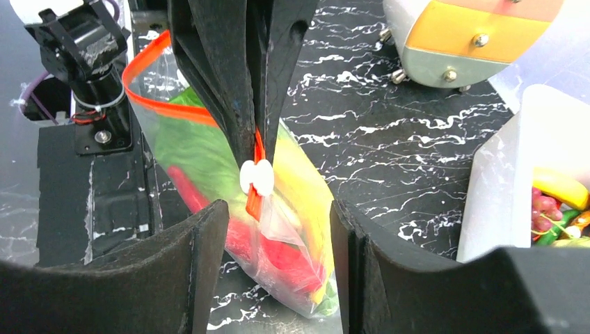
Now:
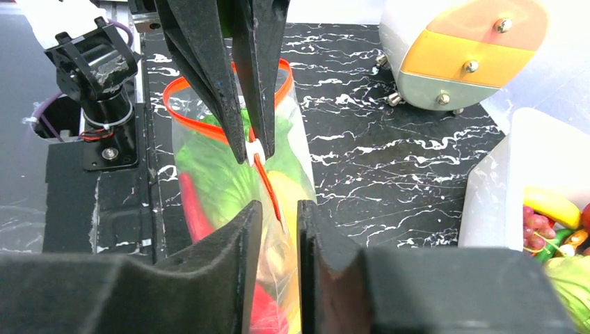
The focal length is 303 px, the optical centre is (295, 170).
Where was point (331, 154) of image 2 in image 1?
[332, 134]
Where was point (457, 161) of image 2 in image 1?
[462, 141]
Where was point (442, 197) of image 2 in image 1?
[447, 179]
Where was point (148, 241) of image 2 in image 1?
[145, 226]
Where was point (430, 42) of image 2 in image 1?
[437, 13]
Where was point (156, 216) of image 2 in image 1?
[152, 200]
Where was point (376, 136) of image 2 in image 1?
[378, 115]
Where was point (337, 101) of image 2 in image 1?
[339, 79]
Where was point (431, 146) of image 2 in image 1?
[435, 125]
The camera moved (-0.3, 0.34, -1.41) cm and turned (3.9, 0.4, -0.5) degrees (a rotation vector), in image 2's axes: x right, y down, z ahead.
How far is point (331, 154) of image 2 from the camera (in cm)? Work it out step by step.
In image 1: (332, 134)
Lens distortion: small
Corrected for the turn = (332, 134) rotated by (-3.9, -0.4, 0.5) degrees = (330, 155)
Disparity in x = 330 − 331 = -1 px, too small to triangulate
Depth ≈ 51.8 cm
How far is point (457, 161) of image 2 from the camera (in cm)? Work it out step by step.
In image 1: (462, 141)
Lens distortion: small
Corrected for the turn = (462, 141) rotated by (-3.9, -0.4, 0.5) degrees = (459, 163)
Disparity in x = 459 − 457 = 2 px, too small to triangulate
Depth ≈ 57.5 cm
